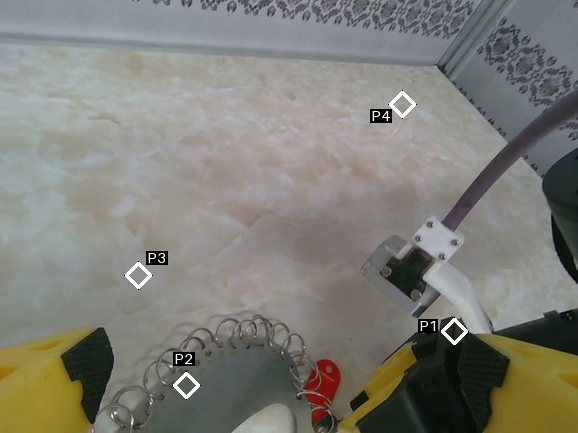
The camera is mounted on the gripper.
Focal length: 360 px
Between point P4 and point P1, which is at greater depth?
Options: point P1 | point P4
point P4

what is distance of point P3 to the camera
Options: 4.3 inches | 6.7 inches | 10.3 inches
10.3 inches

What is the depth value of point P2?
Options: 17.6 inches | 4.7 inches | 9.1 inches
9.1 inches

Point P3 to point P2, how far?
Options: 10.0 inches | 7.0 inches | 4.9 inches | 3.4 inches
3.4 inches

